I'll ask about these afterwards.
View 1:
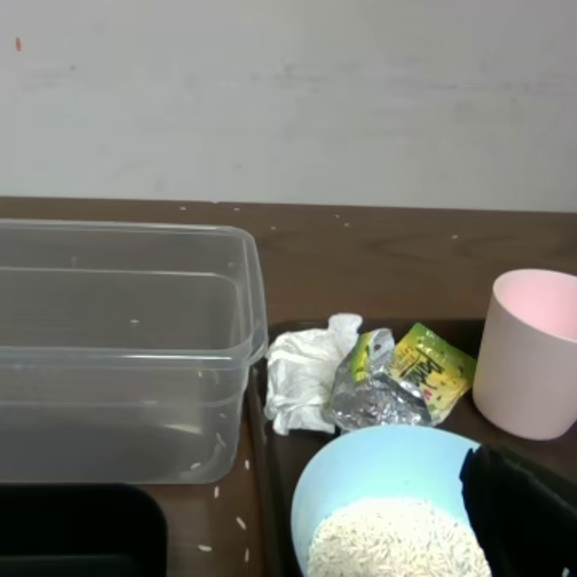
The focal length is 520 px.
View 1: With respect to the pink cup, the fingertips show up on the left side of the frame.
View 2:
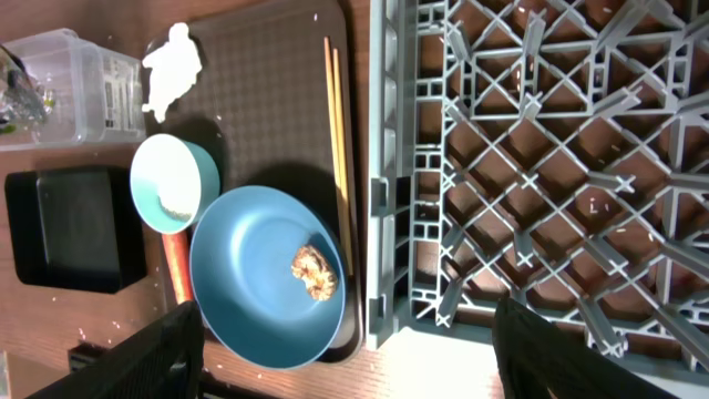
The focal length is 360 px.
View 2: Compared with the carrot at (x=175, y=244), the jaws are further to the right in the image.
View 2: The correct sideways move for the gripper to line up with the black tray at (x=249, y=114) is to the left.
